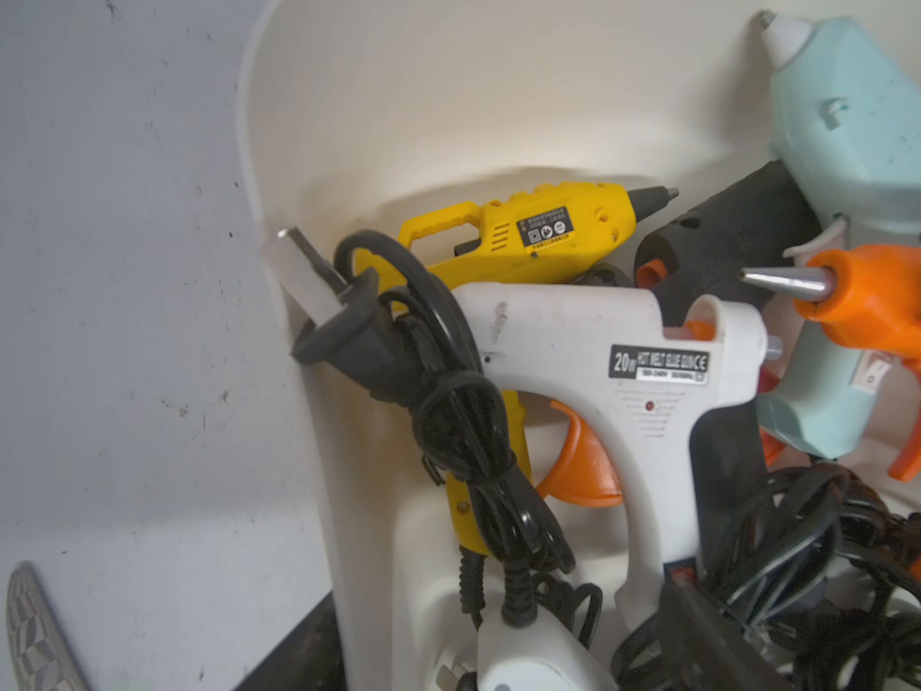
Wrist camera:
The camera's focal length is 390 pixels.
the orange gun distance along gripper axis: 2.5 cm
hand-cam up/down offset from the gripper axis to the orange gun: 6.1 cm up
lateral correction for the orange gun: right
